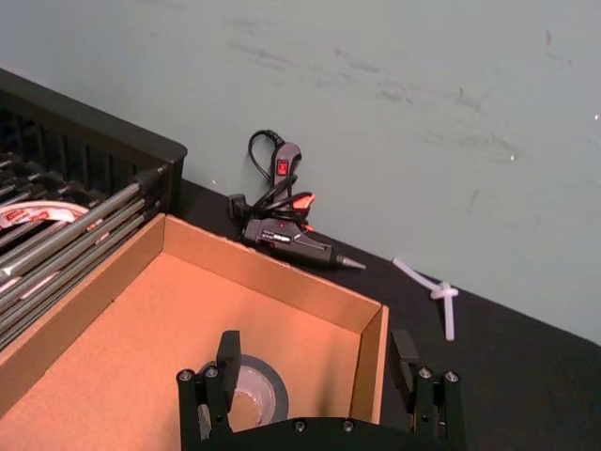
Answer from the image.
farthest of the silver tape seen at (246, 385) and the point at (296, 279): the point at (296, 279)
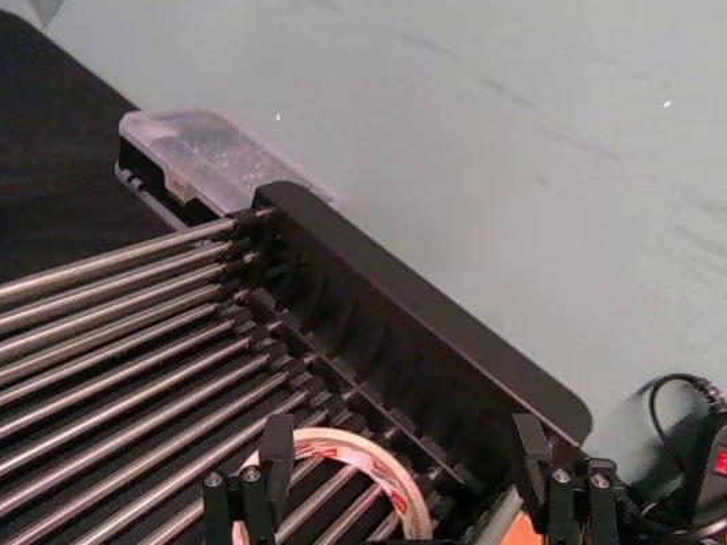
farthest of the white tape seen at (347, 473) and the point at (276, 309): the point at (276, 309)
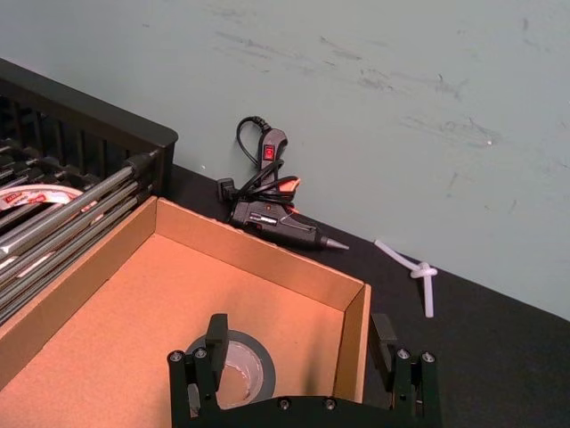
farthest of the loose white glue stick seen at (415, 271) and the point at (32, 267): the loose white glue stick seen at (415, 271)
